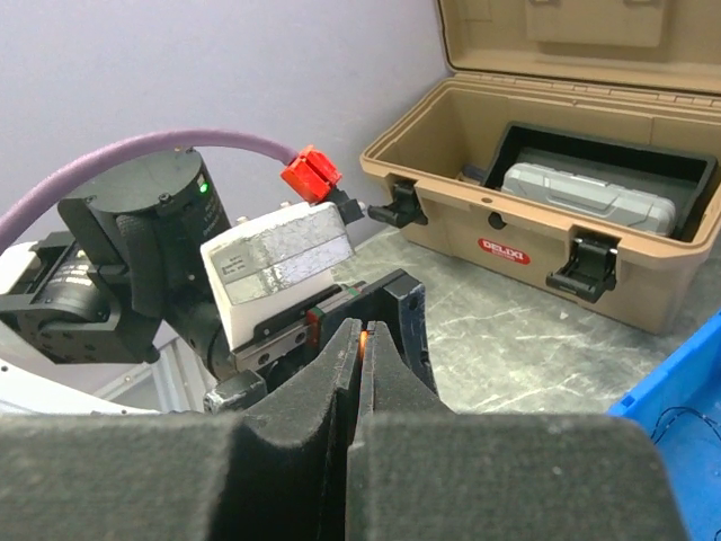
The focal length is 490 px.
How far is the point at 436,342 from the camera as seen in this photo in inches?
26.01

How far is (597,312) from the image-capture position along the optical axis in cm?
61.0

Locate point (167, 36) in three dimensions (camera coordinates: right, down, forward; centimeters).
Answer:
(-22.5, -27.3, 57.7)

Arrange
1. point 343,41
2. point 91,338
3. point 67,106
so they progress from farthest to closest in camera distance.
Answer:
point 343,41 → point 67,106 → point 91,338

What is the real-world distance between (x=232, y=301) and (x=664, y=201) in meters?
0.512

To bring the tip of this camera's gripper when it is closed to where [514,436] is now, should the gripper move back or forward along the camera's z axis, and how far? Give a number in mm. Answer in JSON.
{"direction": "back", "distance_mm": 118}

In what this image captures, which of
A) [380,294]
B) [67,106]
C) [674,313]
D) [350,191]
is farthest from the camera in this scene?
[350,191]

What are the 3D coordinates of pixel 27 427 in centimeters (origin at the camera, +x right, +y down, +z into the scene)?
(-2.3, 1.1, 3.4)

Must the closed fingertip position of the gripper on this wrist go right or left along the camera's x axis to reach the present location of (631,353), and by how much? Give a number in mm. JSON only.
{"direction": "right", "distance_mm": 320}

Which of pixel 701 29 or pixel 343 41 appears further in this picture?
pixel 343 41

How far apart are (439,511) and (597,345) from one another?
0.627 meters

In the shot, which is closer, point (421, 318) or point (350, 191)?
point (421, 318)

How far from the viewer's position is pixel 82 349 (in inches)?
11.34

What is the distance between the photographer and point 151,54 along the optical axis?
57.9 centimetres

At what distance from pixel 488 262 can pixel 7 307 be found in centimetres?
55.8

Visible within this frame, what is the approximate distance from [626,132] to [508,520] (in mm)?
708

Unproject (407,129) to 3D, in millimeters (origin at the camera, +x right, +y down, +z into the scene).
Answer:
(71, -213, 733)

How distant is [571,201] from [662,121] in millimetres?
158

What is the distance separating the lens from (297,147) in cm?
73.1

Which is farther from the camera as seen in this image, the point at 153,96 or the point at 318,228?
the point at 153,96

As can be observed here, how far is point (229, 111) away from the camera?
0.658 metres

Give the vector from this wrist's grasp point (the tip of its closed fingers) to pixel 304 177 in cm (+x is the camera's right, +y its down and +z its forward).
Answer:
(-2.3, -5.4, 4.2)

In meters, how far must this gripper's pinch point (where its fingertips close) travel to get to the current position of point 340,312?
0.079

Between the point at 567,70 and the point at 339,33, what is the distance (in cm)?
31.9

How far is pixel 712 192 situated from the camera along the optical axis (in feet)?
1.816

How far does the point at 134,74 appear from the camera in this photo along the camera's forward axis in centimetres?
58.2

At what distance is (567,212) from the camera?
0.502m
